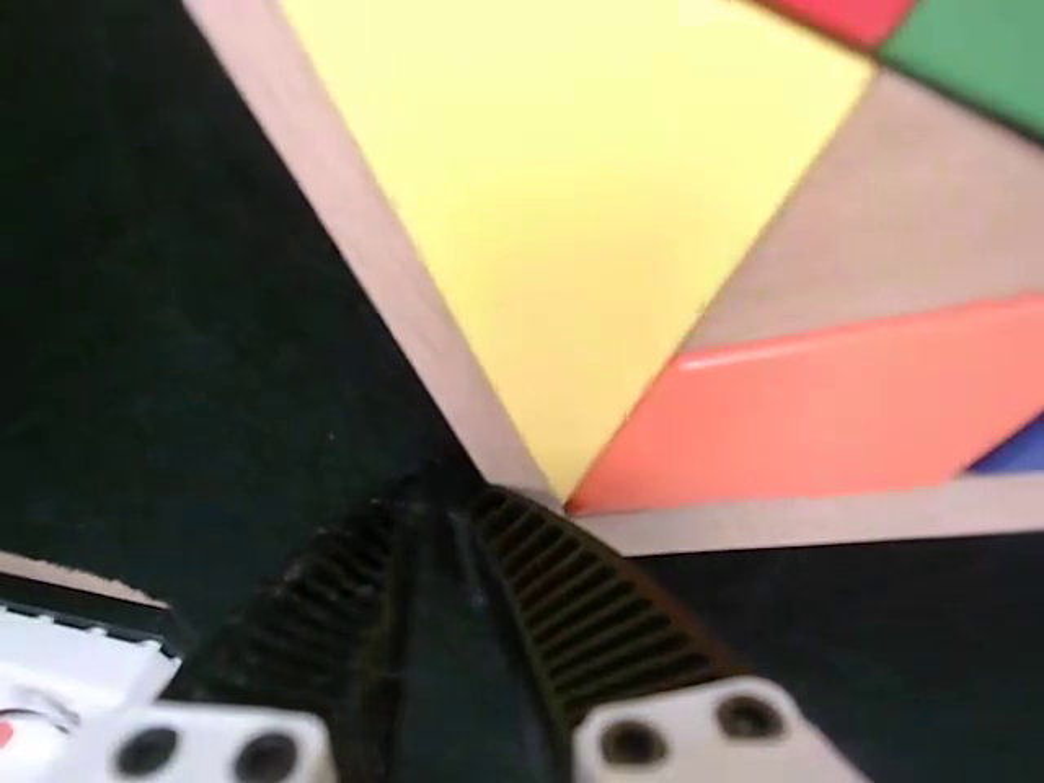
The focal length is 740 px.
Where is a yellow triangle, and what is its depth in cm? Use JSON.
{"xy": [555, 180], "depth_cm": 8.4}
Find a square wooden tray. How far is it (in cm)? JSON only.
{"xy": [343, 212], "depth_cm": 9.3}
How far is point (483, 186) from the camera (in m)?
0.09
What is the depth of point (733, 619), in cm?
12.6
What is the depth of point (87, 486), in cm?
14.7
